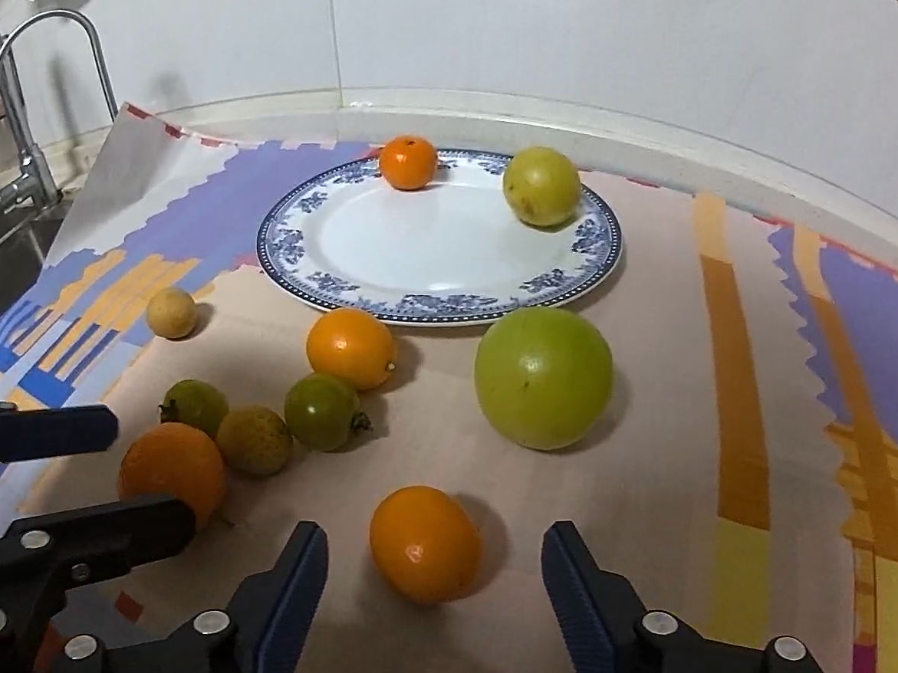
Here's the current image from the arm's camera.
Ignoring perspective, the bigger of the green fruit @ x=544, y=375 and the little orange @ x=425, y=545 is the green fruit.
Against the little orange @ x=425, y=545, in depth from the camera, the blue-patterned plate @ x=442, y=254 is farther.
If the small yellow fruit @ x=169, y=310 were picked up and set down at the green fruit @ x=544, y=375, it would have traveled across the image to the right.
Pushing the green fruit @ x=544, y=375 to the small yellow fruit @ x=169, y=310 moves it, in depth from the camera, farther
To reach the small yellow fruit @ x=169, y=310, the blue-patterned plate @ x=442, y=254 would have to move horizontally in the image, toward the left.
